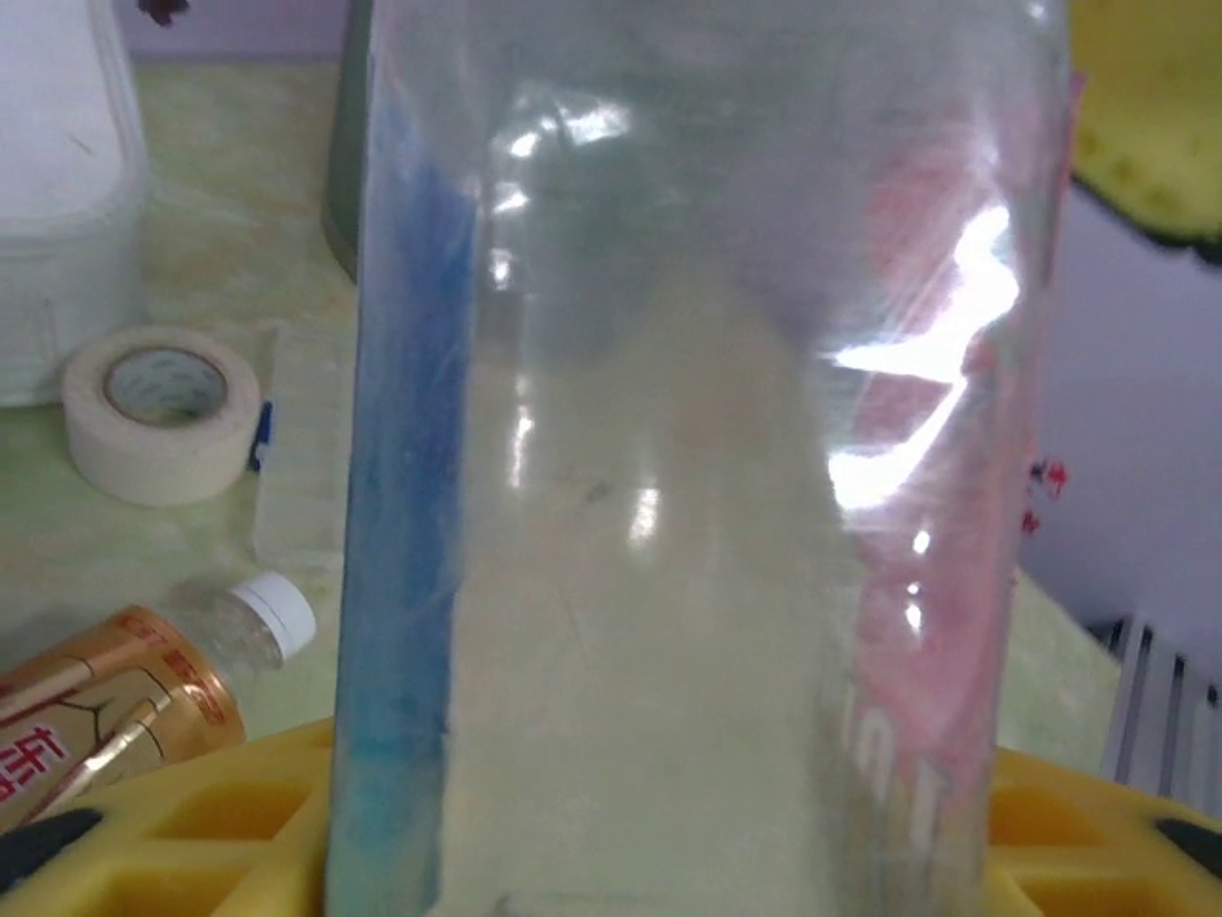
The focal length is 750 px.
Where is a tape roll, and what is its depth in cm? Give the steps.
Pixel: (163, 407)
Endpoints: (162, 327), (162, 505)
Apparent size = 505 − 327 = 178 px
Physical size ≈ 7.3 cm
Distance from the camera = focal length × physical size ÷ apparent size = 750 × 7.3 ÷ 178 = 30.8 cm
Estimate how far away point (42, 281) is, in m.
0.26
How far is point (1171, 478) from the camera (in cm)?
52.9
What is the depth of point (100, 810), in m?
0.07
